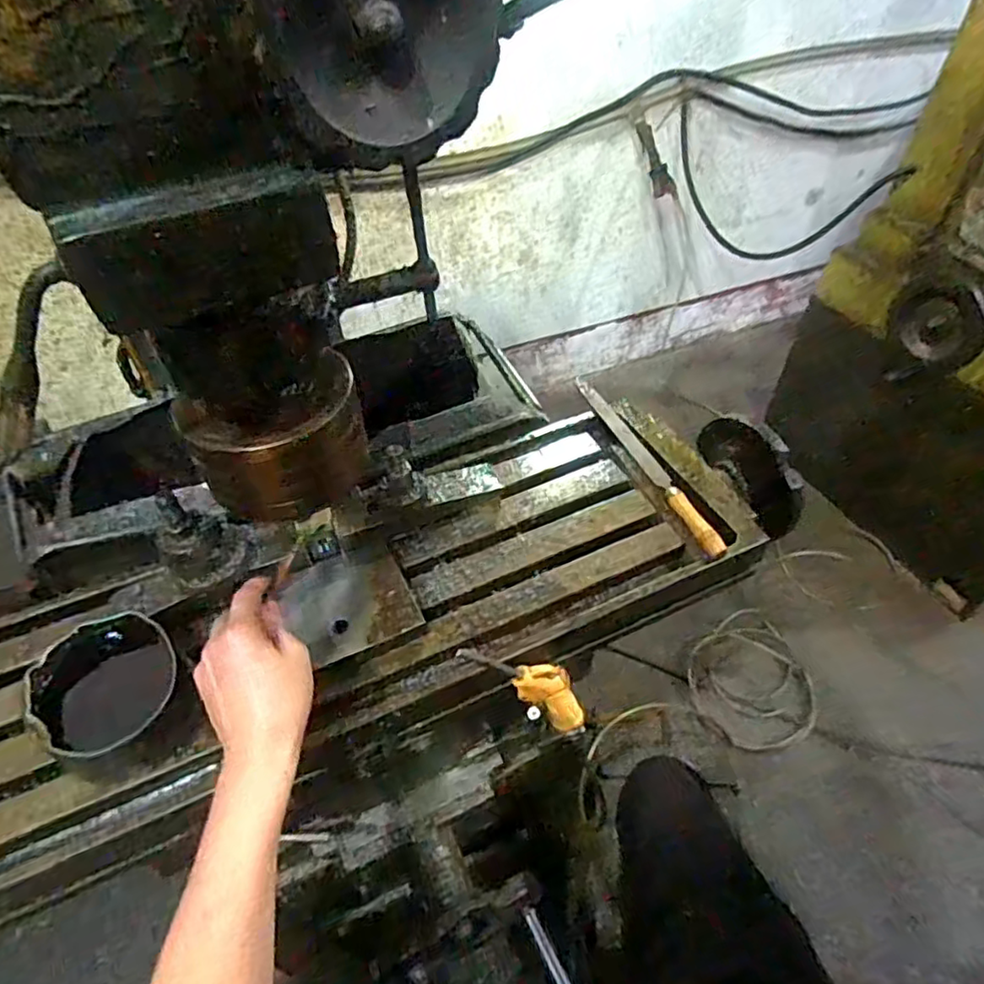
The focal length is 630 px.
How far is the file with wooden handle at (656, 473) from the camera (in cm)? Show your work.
Endpoints: (575, 382), (722, 556)
Actual size ≈ 24.4 cm
Size in pixels = √((722 − 575)² + (556 − 382)²) = 228 px
Depth = focal length × actual size / size in pixels = 630 × 24.4 / 228 = 67.4 cm
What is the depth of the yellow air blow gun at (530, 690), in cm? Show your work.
Endpoints: (463, 648), (576, 732)
Actual size ≈ 12.3 cm
Size in pixels = √((576 − 463)² + (732 − 648)²) = 141 px
Depth = focal length × actual size / size in pixels = 630 × 12.3 / 141 = 55.0 cm
